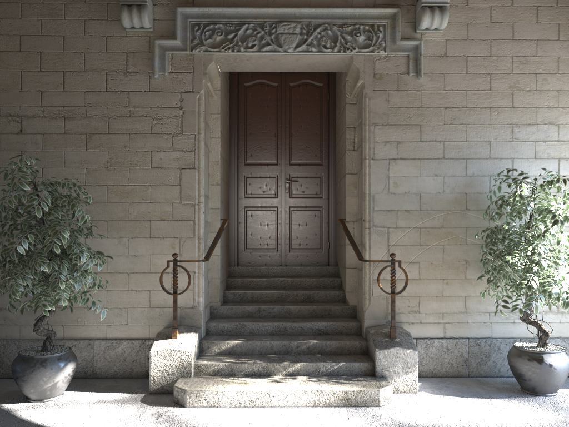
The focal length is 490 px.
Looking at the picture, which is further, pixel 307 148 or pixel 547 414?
pixel 307 148

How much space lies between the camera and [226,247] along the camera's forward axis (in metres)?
4.80

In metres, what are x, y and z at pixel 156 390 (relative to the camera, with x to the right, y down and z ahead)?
(-0.89, 1.08, 3.44)

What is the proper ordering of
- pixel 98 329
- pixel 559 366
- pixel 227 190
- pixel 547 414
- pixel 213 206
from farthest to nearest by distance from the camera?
pixel 227 190, pixel 213 206, pixel 98 329, pixel 559 366, pixel 547 414

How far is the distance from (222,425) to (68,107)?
2688 millimetres

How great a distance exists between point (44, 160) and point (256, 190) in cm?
200

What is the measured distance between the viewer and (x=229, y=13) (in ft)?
12.7

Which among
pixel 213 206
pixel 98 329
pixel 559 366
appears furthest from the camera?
pixel 213 206

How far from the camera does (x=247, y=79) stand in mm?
5070

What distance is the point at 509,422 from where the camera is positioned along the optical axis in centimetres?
290

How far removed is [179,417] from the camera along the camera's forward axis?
2.99 metres

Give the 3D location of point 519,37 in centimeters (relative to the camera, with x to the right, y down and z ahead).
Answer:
(186, -157, 390)

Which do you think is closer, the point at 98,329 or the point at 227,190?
the point at 98,329

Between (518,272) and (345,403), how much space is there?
57.5 inches

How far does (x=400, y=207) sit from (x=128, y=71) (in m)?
2.39

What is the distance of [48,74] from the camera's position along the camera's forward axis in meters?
3.86

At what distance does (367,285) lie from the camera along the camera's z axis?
3879mm

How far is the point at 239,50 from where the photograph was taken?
12.7ft

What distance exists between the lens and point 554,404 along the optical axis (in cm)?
322

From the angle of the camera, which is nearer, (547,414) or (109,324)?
(547,414)

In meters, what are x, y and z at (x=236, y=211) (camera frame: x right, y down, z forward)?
(-0.49, -0.25, 5.03)

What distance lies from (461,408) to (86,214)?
271 cm

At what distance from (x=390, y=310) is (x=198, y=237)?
1.57 meters
